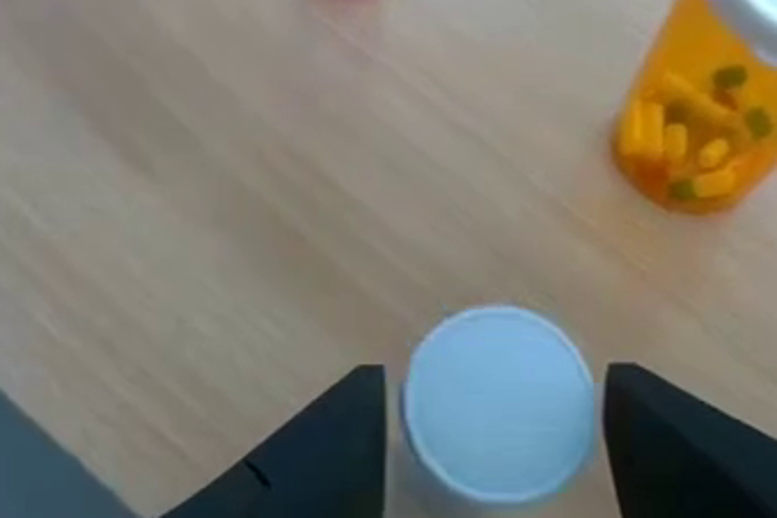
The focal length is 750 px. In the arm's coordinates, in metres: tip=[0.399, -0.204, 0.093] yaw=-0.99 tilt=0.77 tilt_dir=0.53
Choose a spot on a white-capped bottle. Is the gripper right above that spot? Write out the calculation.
White-capped bottle: at (496, 404)
Spot straight below the gripper: (514, 407)
Error right in the picture ≈ -0.004 m
Error up in the picture ≈ -0.003 m
Picture right, in the arm's axes = (cos(yaw), sin(yaw)) = (cos(-0.99), sin(-0.99)) = (0.549, -0.836)
Picture up, in the arm's axes = (-sin(yaw), cos(yaw)) = (0.836, 0.549)
Move = error right * picture right + error up * picture up = -0.004 * (0.549, -0.836) + (-0.003) * (0.836, 0.549) = (-0.005, 0.002) m
Target = tip + move = (0.399, -0.204) + (-0.005, 0.002) = (0.394, -0.202) m
Length of the move = sqrt((-0.005)^2 + 0.002^2) = 0.005 m
Lined up (within 0.02 m)? 0.005 < 0.02, so yes
